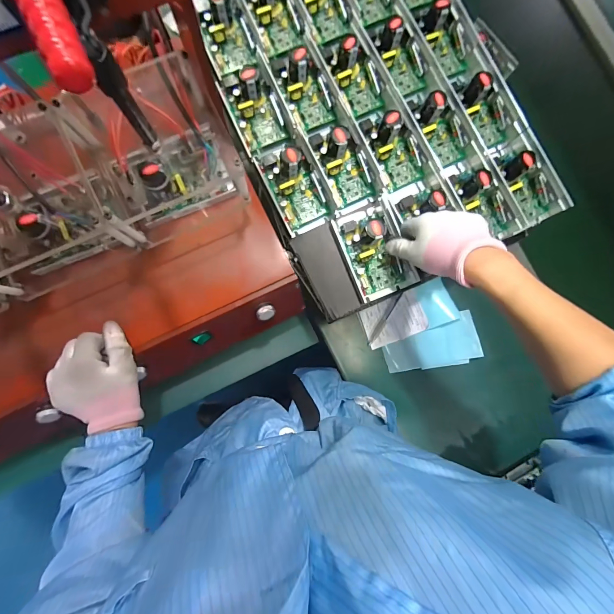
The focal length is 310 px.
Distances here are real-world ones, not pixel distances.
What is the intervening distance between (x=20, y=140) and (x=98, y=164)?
0.304 feet

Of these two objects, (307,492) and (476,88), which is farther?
(476,88)

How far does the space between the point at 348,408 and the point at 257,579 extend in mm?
284

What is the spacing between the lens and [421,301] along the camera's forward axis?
604 mm

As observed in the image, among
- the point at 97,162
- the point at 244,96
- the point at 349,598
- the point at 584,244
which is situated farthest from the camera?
the point at 584,244

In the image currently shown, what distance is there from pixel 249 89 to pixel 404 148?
239mm

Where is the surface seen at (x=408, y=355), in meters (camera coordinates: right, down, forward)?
(0.197, 0.094, 0.604)

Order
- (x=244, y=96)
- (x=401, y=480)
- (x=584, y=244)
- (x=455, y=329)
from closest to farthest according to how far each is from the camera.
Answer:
(x=401, y=480) < (x=244, y=96) < (x=455, y=329) < (x=584, y=244)

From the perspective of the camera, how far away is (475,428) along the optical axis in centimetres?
59.2

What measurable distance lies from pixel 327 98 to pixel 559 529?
1.737ft

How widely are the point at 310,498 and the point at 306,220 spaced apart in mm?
363

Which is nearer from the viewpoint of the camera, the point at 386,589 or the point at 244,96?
the point at 386,589

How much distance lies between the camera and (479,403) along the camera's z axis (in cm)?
59.9

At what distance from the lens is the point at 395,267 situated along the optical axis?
45.8 centimetres

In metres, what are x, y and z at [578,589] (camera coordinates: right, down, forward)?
(0.122, 0.126, 0.139)

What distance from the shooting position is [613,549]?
0.147 meters

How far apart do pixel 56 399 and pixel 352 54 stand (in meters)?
0.600

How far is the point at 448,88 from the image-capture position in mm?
457

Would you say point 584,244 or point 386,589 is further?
point 584,244

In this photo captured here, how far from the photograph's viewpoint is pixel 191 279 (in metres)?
0.448

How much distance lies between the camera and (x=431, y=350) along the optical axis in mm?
603

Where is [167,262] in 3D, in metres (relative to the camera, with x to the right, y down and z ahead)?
(-0.195, -0.062, 0.436)

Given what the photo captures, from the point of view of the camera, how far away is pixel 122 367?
1.266 ft
